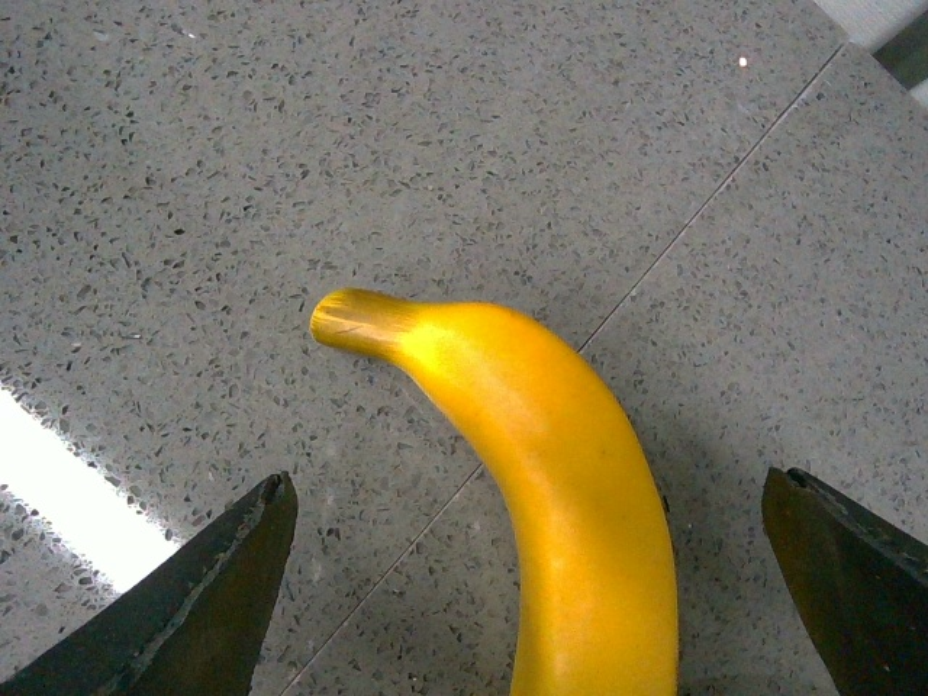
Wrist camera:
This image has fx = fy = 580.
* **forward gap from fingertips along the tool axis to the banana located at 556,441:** 3.0cm
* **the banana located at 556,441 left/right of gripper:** right
